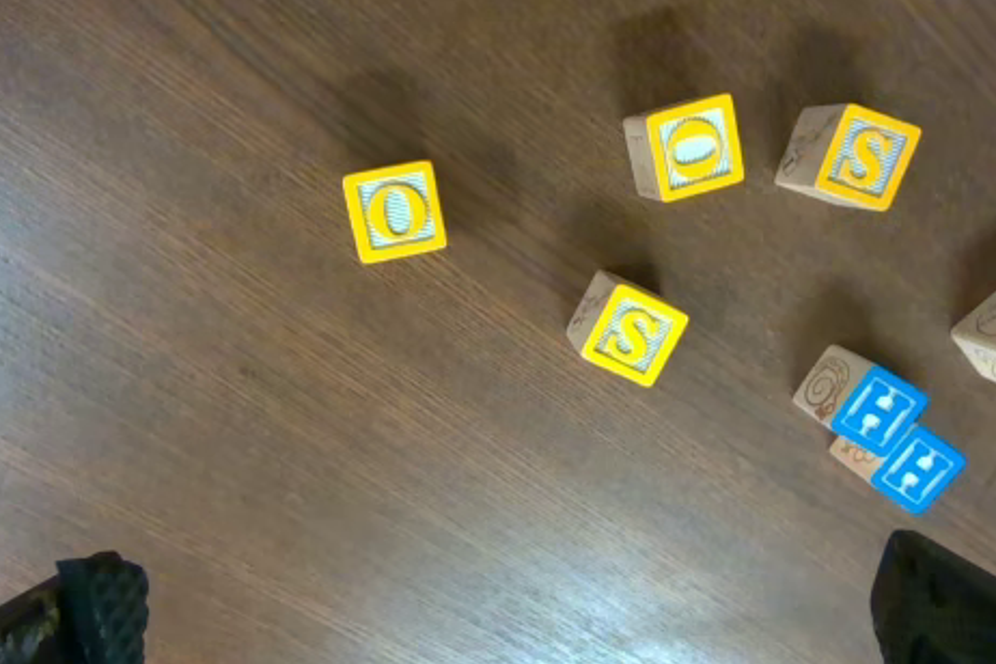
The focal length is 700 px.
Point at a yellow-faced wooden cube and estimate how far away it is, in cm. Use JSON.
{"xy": [389, 192], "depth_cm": 23.4}
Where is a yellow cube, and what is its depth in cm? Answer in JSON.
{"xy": [682, 136], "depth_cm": 23.7}
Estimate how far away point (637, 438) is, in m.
0.300
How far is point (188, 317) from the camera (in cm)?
27.2
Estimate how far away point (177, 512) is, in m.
0.294
